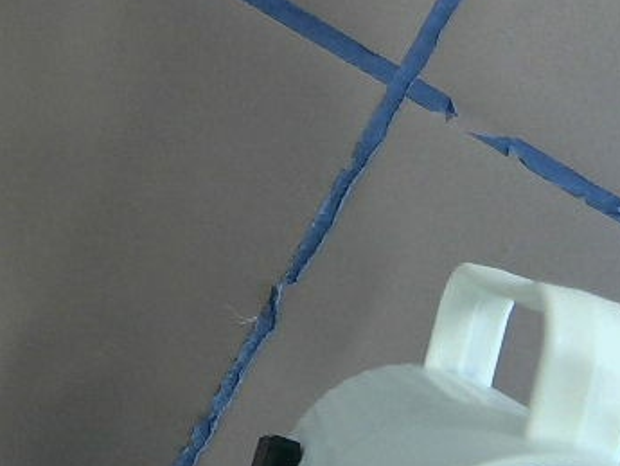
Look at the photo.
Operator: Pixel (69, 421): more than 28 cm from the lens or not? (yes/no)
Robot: yes
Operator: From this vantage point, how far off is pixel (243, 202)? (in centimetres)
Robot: approximately 37 cm
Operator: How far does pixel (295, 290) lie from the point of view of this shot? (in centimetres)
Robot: approximately 37 cm
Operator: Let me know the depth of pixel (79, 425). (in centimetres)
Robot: approximately 36 cm
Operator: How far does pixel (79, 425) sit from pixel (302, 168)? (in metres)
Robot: approximately 0.15 m
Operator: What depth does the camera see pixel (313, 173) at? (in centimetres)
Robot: approximately 37 cm
